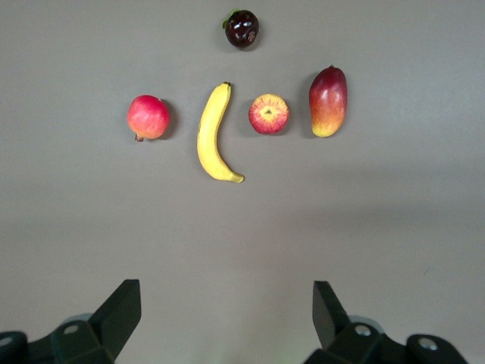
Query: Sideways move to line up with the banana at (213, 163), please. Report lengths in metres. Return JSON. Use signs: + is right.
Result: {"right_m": -0.051}
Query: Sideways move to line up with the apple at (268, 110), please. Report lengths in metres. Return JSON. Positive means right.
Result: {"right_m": 0.051}
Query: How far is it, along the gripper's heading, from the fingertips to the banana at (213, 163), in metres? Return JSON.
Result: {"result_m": 0.407}
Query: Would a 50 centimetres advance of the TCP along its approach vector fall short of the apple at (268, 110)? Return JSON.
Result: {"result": false}
